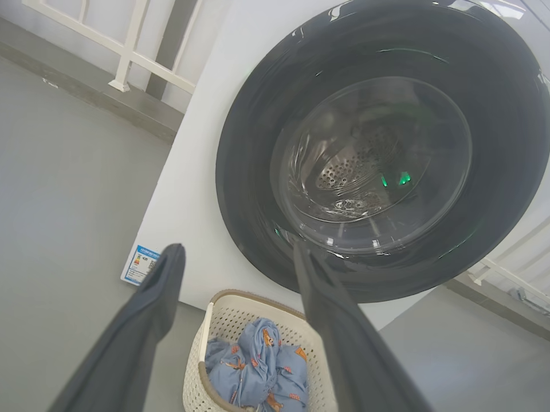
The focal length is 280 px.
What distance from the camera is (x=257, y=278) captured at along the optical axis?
1.872ft

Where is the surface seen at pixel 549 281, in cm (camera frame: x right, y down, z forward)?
(166.3, 45.7, 182.1)

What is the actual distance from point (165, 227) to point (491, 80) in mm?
529

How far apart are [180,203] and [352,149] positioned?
303mm

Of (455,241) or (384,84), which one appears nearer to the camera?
(384,84)

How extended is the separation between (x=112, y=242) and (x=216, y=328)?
31.5cm

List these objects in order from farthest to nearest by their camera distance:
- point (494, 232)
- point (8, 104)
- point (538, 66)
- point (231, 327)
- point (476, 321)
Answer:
point (476, 321), point (8, 104), point (231, 327), point (494, 232), point (538, 66)

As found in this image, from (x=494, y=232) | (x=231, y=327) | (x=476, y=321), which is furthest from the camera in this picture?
(x=476, y=321)

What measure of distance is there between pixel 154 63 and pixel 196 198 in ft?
2.970

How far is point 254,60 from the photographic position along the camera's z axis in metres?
0.371

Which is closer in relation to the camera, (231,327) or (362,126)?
(362,126)

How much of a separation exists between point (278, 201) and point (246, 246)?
9.4 cm

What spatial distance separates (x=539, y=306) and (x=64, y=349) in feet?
8.441

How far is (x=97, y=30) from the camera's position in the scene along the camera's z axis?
3.382 ft

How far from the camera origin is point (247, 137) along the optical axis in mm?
396

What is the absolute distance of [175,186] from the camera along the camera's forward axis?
17.81 inches

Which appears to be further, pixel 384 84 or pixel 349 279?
pixel 349 279

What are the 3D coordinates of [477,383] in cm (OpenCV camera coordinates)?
(72.7, 63.8, 106.9)

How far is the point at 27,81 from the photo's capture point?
93.8 cm

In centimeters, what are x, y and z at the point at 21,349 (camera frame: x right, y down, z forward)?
(-39.0, 22.4, 39.3)

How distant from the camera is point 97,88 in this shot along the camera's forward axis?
3.437 feet

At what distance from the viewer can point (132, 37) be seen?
1030 mm

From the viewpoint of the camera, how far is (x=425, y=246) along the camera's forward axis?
0.521 meters
